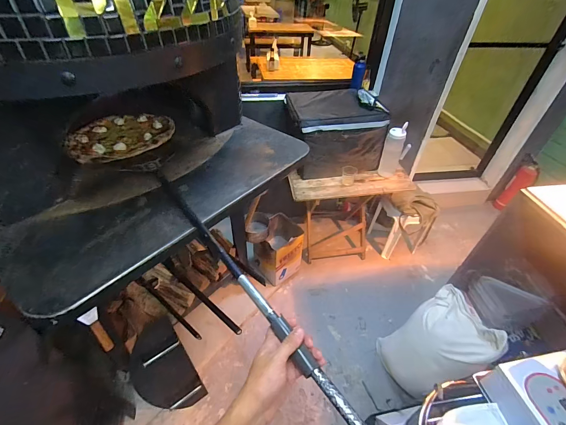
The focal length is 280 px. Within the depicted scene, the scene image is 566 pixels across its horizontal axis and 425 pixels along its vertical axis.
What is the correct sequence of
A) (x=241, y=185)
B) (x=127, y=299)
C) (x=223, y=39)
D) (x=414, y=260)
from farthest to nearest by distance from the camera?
1. (x=414, y=260)
2. (x=127, y=299)
3. (x=241, y=185)
4. (x=223, y=39)

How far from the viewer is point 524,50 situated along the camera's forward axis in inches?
81.01

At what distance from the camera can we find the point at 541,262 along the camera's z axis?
115.1 centimetres

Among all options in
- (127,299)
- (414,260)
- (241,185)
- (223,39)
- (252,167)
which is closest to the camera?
(223,39)

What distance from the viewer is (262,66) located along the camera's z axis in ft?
8.15

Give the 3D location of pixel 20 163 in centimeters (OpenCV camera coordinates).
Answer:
(-53.9, -10.1, 58.2)

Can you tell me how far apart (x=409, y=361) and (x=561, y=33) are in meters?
2.25

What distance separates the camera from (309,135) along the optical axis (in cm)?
144.0

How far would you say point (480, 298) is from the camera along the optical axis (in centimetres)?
121.0

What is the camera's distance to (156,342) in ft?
4.14

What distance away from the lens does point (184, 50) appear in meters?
0.52

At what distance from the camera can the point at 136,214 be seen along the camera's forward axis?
667mm

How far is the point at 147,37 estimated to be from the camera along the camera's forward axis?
1.533 ft

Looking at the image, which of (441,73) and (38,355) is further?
(441,73)

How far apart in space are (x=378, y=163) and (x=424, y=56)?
2.179 ft

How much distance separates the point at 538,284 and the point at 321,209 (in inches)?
50.20

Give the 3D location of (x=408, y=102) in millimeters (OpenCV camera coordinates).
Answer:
(806, -708, 1827)

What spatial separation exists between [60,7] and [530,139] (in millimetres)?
2824

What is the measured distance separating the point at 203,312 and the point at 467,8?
2.23 m

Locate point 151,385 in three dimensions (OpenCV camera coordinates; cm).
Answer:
(-56.0, 73.2, 120.6)

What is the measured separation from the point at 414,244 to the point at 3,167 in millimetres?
2163

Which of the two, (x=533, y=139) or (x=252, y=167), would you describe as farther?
(x=533, y=139)

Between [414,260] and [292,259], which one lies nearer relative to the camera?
[292,259]
